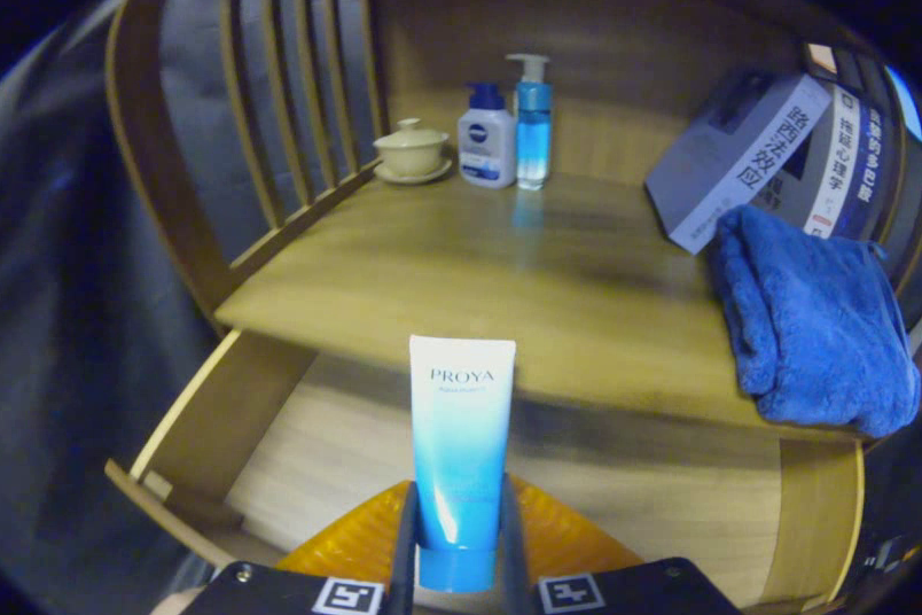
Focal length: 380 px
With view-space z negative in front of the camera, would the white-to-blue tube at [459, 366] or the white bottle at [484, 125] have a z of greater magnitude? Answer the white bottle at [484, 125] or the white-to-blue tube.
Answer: The white bottle
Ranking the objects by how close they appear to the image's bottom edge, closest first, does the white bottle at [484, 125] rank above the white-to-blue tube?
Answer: No
